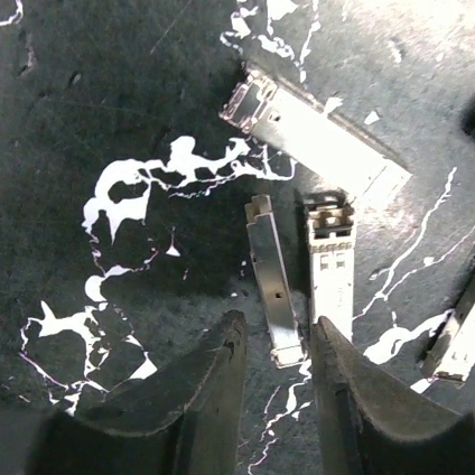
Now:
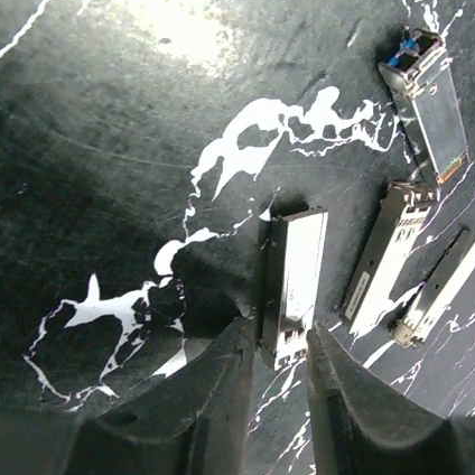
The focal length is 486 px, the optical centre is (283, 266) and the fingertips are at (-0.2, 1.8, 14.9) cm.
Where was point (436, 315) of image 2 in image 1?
[472, 348]
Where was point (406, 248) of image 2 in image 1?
[348, 274]
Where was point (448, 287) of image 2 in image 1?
out of view
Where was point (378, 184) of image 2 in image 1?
[293, 211]
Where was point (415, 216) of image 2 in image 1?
[333, 242]
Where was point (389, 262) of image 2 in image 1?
[327, 290]
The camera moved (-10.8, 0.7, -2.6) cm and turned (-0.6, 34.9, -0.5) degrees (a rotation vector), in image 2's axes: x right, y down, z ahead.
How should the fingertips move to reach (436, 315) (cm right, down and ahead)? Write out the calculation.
Same point in image 1: (472, 348)
Lens distortion: small
With the camera's turn undone = (472, 348) rotated by (0.6, -34.9, 0.5) degrees = (164, 340)
Shift in x = 164 − 436 = -272 px
Pixels from centre = 164 − 283 = -119 px
Depth = (focal length × move right − pixels from centre × move ahead) / shift = (486 × (-10.8) − (-119) × (-2.6)) / (-272) = (-5248.8 − 309.4) / (-272) = -5558.2 / (-272) = 20.4 cm
Right of the camera = (x − centre x) × depth / focal length = (436 − 283) × 20.4 / 486 = 6.4 cm
Down from the camera = (y − centre y) × depth / focal length = (315 − 266) × 20.4 / 486 = 2.1 cm
Offset = (right, down, depth) − fingertips = (6.4, 2.1, 20.4) − (-0.2, 1.8, 14.9) = (6.6, 0.3, 5.5) cm
Between the fingers? no
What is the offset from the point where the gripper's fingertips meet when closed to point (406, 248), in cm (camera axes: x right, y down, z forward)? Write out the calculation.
Same point in image 1: (348, 274)
Lens distortion: small
With the camera's turn undone = (348, 274) rotated by (0.6, -34.9, 0.5) degrees = (32, 269)
Shift in x = 32 − 406 = -374 px
Pixels from centre = 32 − 283 = -251 px
Depth = (focal length × move right − pixels from centre × move ahead) / shift = (486 × (-10.8) − (-251) × (-2.6)) / (-374) = (-5248.8 − 652.6) / (-374) = -5901.4 / (-374) = 15.8 cm
Right of the camera = (x − centre x) × depth / focal length = (406 − 283) × 15.8 / 486 = 4.0 cm
Down from the camera = (y − centre y) × depth / focal length = (248 − 266) × 15.8 / 486 = -0.6 cm
Offset = (right, down, depth) − fingertips = (4.0, -0.6, 15.8) − (-0.2, 1.8, 14.9) = (4.2, -2.4, 0.9) cm
Between the fingers? no
